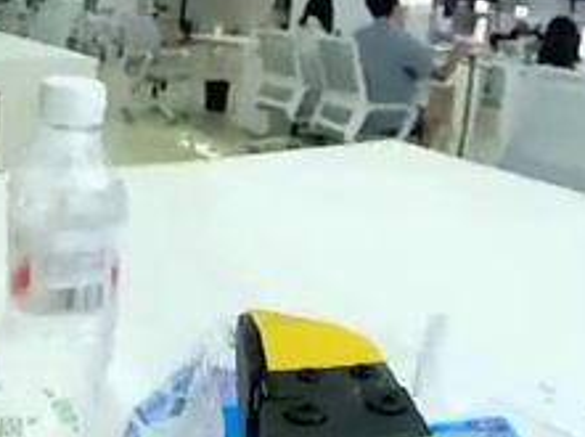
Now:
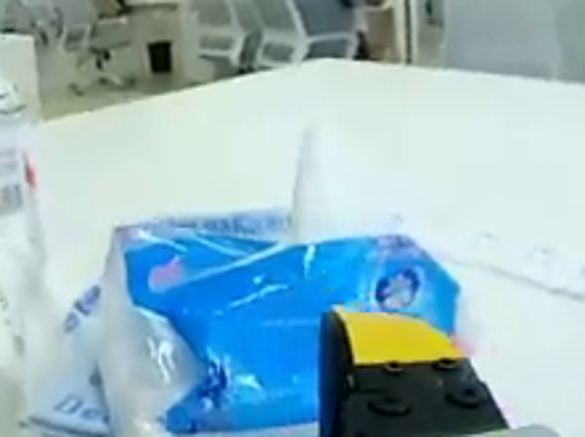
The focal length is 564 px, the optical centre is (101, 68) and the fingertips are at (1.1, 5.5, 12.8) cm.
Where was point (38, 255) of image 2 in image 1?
[105, 353]
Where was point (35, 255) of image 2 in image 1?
[103, 355]
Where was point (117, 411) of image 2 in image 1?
out of view
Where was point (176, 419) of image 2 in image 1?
out of view
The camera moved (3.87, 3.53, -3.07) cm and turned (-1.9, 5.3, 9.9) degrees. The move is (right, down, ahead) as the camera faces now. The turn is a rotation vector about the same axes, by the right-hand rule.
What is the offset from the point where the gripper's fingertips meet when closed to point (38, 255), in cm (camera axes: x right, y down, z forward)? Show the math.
In image 1: (105, 353)
Lens distortion: too large to triangulate
Depth by eye ≈ 30.7 cm
Right of the camera ≈ -3.6 cm
Down from the camera ≈ 10.7 cm
From the fingertips = (right, down, depth) - fingertips = (-3.6, 10.7, 30.7) - (1.1, 5.5, 12.8) = (-4.7, 5.2, 17.9) cm
If I closed now, would that point be between the fingertips? no
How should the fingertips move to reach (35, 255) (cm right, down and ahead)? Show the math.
In image 1: (103, 355)
Lens distortion: too large to triangulate
Depth by eye ≈ 30.4 cm
Right of the camera ≈ -3.7 cm
Down from the camera ≈ 10.6 cm
From the fingertips = (right, down, depth) - fingertips = (-3.7, 10.6, 30.4) - (1.1, 5.5, 12.8) = (-4.8, 5.1, 17.6) cm
If I closed now, would that point be between the fingertips? no
